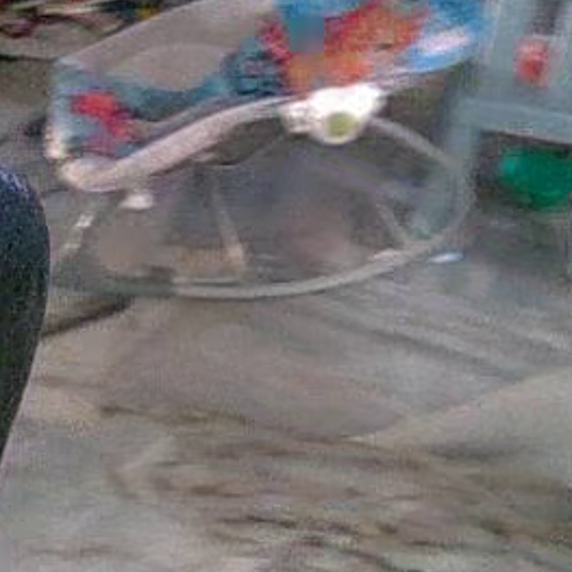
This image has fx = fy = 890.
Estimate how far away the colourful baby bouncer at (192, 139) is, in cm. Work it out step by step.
True span ≈ 47.0 cm
Edge pixels: (48, 147), (404, 128)
Span in pixels = √((404 − 48)² + (147 − 128)²) = 357 px
Depth = focal length × true span / span in pixels = 890 × 47.0 / 357 = 117.2 cm
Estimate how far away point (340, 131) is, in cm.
109.5
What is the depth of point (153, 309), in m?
1.191
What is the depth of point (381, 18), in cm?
131.6
